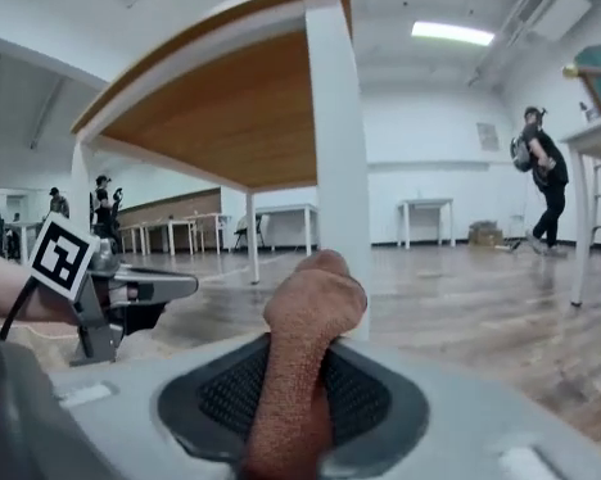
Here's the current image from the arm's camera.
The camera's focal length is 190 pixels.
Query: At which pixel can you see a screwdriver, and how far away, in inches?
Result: This image doesn't seem to have a screwdriver in it.
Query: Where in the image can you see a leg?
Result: [338, 152]
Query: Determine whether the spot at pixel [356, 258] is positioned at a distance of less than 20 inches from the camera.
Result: yes
